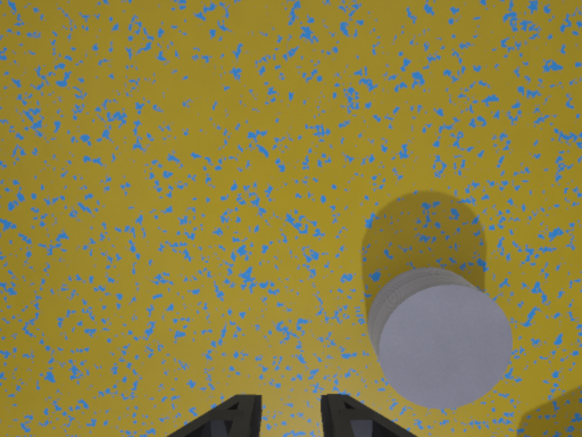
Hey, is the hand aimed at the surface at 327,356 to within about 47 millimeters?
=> Yes
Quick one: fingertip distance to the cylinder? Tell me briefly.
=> 79 millimeters in a straight line.
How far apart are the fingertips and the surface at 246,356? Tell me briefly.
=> 85 millimeters in a straight line.
